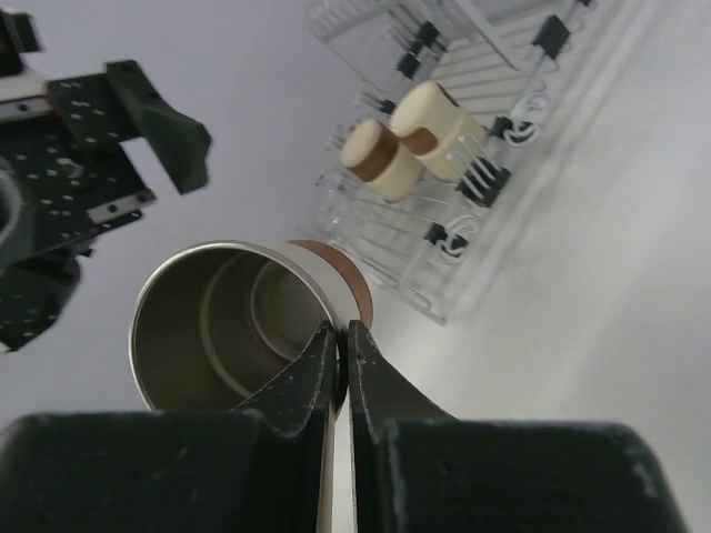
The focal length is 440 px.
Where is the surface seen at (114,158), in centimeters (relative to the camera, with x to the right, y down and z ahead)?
(-16.2, -7.5, 29.1)

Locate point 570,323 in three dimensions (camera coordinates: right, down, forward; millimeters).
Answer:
(169, 42, 340)

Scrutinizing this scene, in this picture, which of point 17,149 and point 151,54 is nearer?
point 17,149

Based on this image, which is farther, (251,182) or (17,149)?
(251,182)

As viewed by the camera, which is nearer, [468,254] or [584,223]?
[584,223]

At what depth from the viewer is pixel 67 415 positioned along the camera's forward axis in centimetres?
3.4

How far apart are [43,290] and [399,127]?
35.1 centimetres

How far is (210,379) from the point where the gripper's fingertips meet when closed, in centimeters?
6.5

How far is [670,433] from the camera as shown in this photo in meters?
0.256

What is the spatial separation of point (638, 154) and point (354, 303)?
32.6 centimetres

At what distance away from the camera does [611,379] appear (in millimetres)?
296

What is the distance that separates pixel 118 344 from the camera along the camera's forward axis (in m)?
0.733

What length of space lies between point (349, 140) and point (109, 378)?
57.6cm

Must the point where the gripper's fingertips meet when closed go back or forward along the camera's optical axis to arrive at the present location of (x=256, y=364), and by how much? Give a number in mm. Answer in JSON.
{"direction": "forward", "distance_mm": 44}

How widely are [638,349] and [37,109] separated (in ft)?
1.374

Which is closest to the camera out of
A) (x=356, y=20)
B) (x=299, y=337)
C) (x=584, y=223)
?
(x=299, y=337)

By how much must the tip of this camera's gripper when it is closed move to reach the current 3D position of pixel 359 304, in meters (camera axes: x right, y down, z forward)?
(0.005, -0.005, 0.036)

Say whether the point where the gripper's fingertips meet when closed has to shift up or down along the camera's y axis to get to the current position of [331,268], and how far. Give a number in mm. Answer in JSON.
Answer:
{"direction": "up", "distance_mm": 21}

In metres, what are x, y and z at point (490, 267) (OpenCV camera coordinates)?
(0.136, -0.003, 0.439)

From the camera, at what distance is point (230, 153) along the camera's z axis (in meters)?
0.726

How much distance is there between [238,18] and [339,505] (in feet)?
2.302

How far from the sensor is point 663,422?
261 mm

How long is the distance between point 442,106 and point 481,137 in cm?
5.4

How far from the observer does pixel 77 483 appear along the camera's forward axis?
0.031m

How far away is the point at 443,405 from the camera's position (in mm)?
401

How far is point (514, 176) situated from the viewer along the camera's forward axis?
0.475 meters

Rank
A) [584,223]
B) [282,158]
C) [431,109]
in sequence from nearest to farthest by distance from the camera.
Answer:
[584,223] < [431,109] < [282,158]
